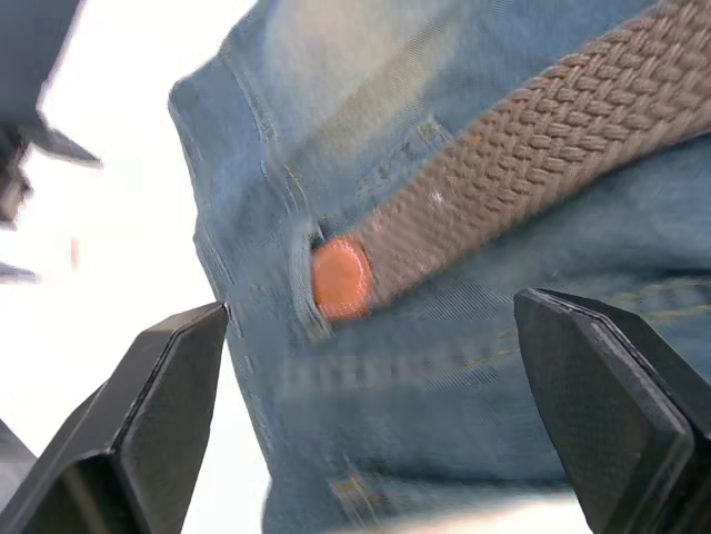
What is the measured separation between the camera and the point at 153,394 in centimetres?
6.5

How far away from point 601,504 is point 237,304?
20.6 cm

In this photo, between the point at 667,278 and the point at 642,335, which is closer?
the point at 642,335

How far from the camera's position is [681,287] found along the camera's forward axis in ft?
0.377

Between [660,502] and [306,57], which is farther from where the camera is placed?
[306,57]

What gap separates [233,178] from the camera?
27.7 cm

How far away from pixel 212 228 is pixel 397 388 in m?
0.166

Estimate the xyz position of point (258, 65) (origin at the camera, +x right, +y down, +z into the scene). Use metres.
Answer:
(-0.066, -0.133, 0.294)

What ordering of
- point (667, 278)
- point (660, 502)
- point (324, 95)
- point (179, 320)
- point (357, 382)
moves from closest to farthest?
point (660, 502) → point (179, 320) → point (667, 278) → point (357, 382) → point (324, 95)

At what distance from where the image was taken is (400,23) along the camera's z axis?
0.225 meters

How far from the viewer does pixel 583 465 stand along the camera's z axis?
2.90 inches

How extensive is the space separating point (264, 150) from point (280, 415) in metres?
0.157

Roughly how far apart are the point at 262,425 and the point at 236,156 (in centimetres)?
17.0

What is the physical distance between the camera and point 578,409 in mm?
75

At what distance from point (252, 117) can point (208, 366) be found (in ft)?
0.763

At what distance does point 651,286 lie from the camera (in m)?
0.119

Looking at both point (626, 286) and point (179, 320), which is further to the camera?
point (626, 286)

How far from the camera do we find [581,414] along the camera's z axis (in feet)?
0.245

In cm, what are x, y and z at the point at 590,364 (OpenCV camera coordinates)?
(3.8, 1.7, 7.1)

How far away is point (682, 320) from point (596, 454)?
65 mm

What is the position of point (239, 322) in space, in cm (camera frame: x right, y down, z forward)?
(-6.4, 3.3, 24.0)

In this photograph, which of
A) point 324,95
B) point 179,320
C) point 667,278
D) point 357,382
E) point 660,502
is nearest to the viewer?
point 660,502

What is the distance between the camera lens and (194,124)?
0.326 m
